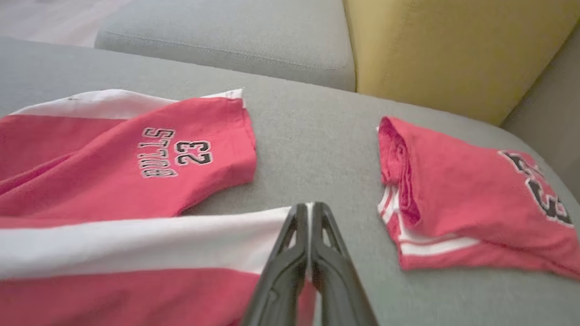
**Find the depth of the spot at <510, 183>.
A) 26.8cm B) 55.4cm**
A)

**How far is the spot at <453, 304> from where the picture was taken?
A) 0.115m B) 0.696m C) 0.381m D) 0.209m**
D)

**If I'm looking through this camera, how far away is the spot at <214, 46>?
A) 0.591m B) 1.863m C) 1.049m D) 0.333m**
A)

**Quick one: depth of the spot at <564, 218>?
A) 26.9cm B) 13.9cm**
A)

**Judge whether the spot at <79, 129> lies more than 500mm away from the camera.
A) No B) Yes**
A)

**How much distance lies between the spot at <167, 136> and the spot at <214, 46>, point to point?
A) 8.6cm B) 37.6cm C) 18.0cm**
B)

